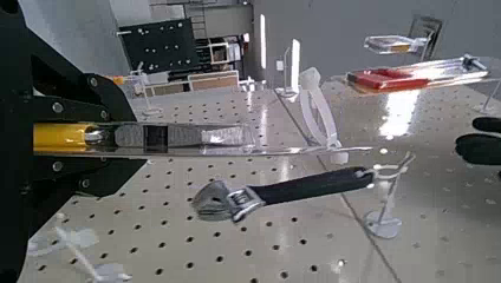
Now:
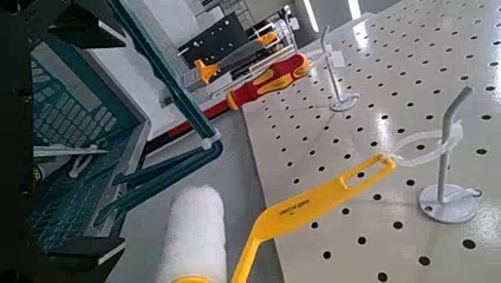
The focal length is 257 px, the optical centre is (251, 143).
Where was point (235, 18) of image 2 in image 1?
[190, 24]
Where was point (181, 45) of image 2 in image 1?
[124, 25]
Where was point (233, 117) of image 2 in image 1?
hidden
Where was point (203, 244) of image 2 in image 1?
out of view
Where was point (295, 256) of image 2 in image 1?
out of view
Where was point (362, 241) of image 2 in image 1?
out of view
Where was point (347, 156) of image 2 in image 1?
[95, 215]
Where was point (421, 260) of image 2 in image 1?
out of view
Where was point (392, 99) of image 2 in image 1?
[164, 177]
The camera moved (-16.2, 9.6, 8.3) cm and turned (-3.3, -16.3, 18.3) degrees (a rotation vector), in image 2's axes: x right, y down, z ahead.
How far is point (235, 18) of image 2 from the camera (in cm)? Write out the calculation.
Same point in image 1: (190, 24)
Lens distortion: small
With the camera's turn undone = (190, 24) rotated by (3.3, 16.3, -18.3) degrees = (227, 25)
Disparity in x = 227 - 235 = -8 px, too small to triangulate
Estimated depth ~ 404.0 cm
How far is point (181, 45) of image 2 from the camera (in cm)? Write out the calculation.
Same point in image 1: (124, 25)
Lens distortion: small
With the camera's turn undone = (124, 25) rotated by (3.3, 16.3, -18.3) degrees = (174, 52)
Disparity in x = 174 - 181 = -7 px, too small to triangulate
Estimated depth ~ 434.5 cm
